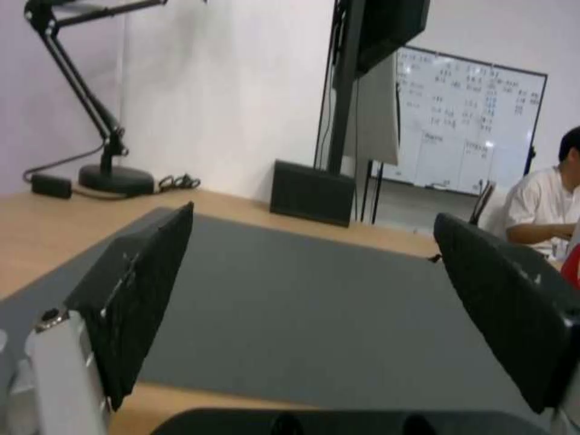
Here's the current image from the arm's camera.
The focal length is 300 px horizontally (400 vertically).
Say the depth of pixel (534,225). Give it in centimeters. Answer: Maybe 174.6 centimeters.
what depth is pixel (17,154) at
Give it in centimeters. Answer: Close to 74.9 centimeters.
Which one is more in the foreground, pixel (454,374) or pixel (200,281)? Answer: Looks like pixel (454,374).
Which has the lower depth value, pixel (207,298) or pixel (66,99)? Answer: Pixel (207,298) is nearer the lens.
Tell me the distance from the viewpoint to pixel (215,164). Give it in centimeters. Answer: 82.8 centimeters.
